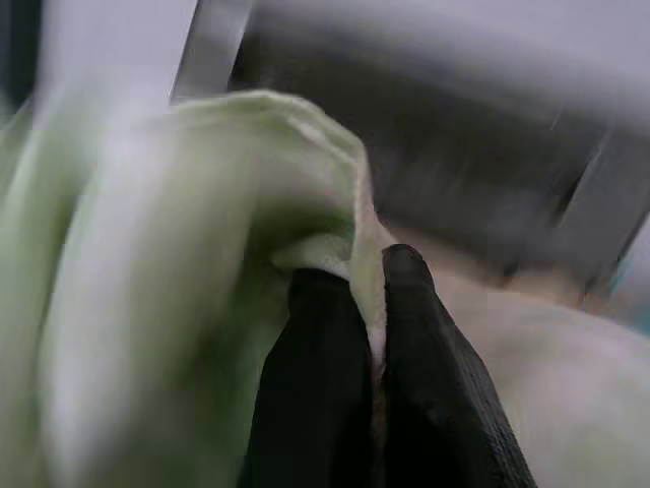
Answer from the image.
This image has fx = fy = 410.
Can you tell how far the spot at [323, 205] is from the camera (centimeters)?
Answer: About 6.8 cm
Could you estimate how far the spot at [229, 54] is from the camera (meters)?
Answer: About 0.361 m
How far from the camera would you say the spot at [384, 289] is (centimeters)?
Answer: About 6.5 cm
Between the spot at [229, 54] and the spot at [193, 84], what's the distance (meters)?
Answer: About 0.042 m
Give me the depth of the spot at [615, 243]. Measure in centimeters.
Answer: About 30.0 cm
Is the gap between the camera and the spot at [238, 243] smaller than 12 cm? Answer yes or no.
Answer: Yes
